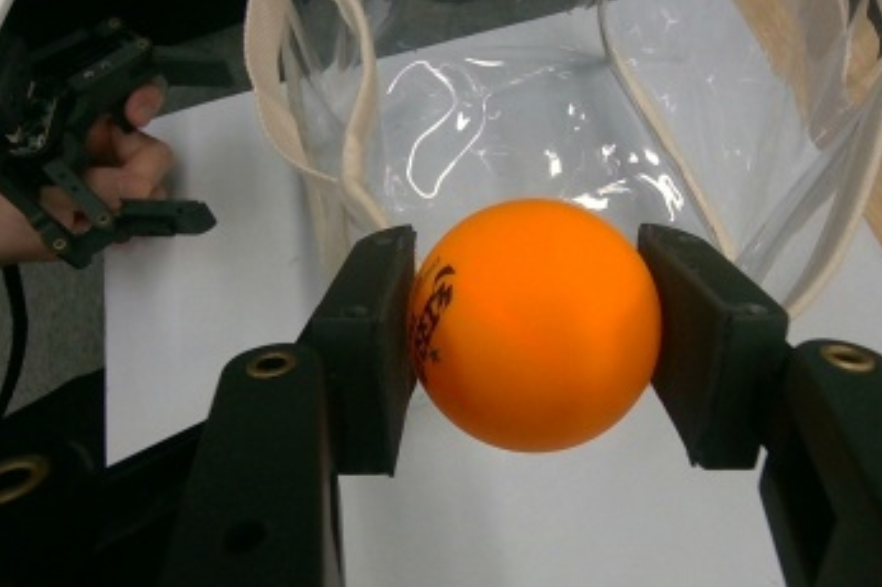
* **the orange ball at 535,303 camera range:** 8.4 cm
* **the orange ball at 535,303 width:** 4.1 cm
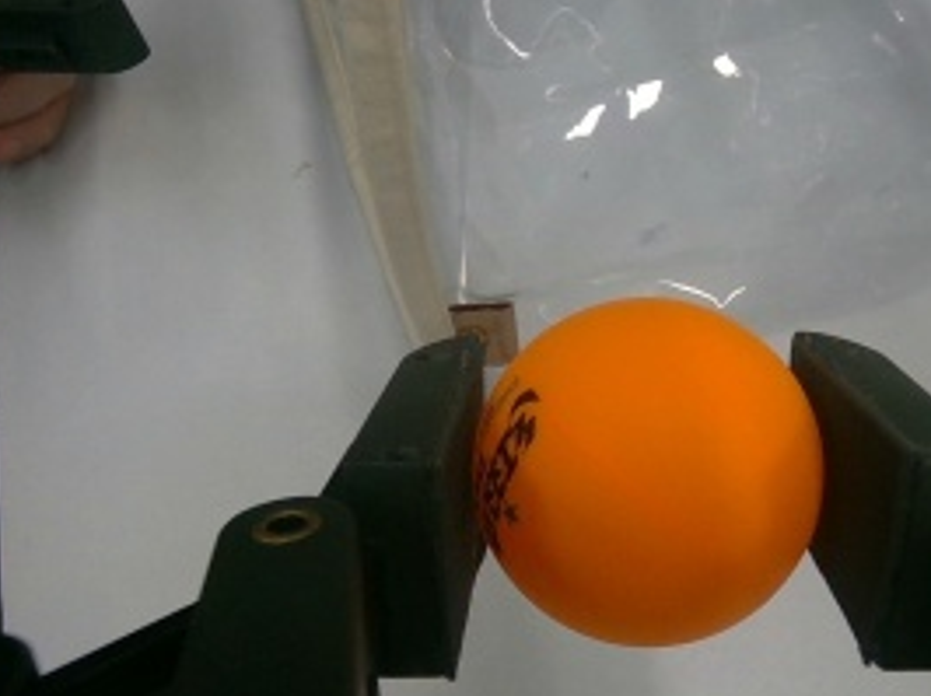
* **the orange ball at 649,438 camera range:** 8.4 cm
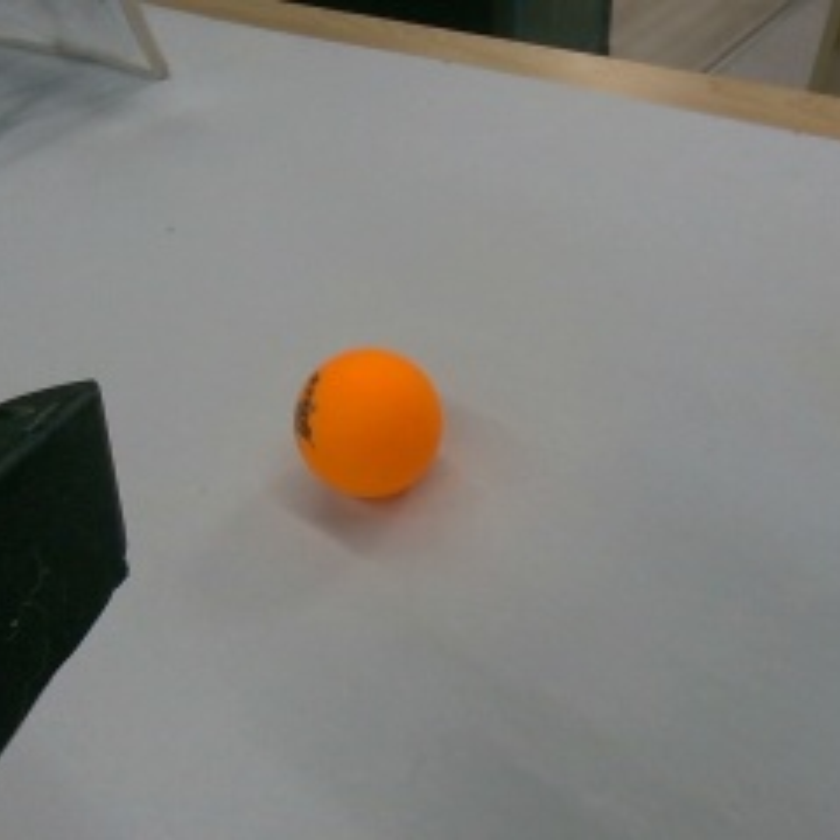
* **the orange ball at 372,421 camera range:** 19.4 cm
